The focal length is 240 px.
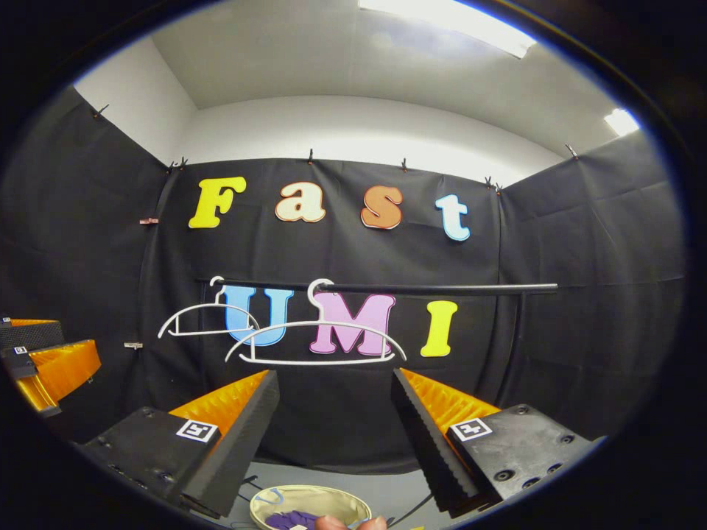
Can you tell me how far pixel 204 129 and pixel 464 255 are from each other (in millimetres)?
2049

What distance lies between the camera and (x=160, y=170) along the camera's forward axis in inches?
36.08

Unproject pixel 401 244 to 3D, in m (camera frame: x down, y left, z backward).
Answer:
(-0.108, -0.218, -1.063)

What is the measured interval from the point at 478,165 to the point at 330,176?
1115 millimetres

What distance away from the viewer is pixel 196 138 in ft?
4.116

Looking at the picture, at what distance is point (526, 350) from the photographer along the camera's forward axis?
0.836 meters

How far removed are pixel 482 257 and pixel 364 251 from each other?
0.637 metres

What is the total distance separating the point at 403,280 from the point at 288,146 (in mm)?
1218

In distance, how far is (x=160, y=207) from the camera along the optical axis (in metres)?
0.914

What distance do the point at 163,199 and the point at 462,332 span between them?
172.1 cm

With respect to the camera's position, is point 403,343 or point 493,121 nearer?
point 403,343

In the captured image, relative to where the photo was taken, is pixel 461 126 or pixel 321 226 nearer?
pixel 321 226

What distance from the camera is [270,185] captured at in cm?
103.8

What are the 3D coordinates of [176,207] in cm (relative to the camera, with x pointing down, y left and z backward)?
(-34.7, 90.7, -94.4)

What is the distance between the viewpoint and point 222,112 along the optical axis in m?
1.331

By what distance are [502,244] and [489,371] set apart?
79.5 centimetres

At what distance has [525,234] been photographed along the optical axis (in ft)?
3.367

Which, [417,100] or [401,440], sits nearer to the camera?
[401,440]

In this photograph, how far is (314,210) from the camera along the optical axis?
3.409 feet

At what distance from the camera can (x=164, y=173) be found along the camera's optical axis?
3.062ft

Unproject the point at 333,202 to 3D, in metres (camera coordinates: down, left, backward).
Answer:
(-0.328, 0.090, -1.062)
